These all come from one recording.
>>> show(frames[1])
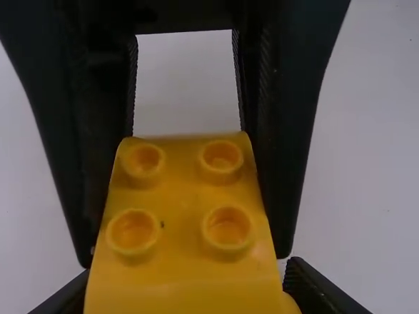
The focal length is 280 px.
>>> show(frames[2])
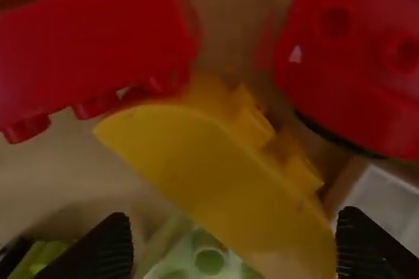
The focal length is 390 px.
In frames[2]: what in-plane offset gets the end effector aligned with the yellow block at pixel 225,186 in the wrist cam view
left 0.2 cm; up 2.0 cm
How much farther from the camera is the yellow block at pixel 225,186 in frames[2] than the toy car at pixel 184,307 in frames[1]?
3.2 cm
